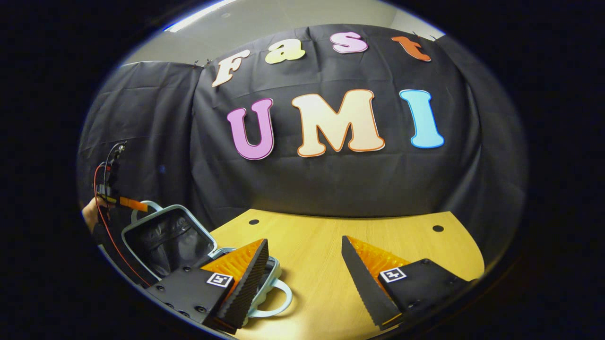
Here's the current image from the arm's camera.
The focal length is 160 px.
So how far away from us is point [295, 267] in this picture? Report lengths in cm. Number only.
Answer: 37.1
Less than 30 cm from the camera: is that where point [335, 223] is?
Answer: No
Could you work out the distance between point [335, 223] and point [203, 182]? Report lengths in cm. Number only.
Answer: 80.9
